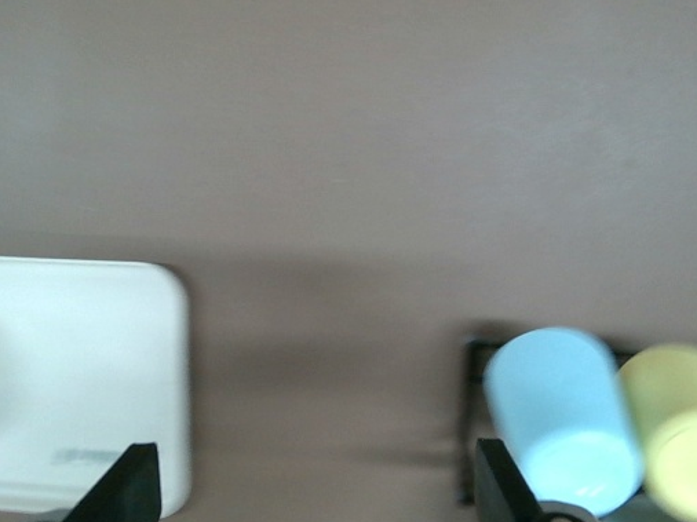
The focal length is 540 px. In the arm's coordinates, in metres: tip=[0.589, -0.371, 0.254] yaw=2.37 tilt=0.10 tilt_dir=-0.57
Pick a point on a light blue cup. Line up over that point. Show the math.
Light blue cup: at (559, 413)
Where the gripper would land: (375, 290)
Gap right in the image ~ 0.102 m
Gap up in the image ~ -0.035 m
Image right, in the arm's axes = (cos(yaw), sin(yaw)) = (cos(2.37), sin(2.37)) = (-0.717, 0.697)
Image up, in the arm's axes = (-sin(yaw), cos(yaw)) = (-0.697, -0.717)
Move = gap right * image right + gap up * image up = 0.102 * (-0.717, 0.697) + (-0.035) * (-0.697, -0.717) = (-0.049, 0.096) m
New position = tip + move = (0.589, -0.371) + (-0.049, 0.096) = (0.540, -0.275) m
Distance to move = sqrt((-0.049)**2 + 0.096**2) = 0.108 m
Lined up before moving (within 0.02 m)? 0.108 >= 0.02, so no
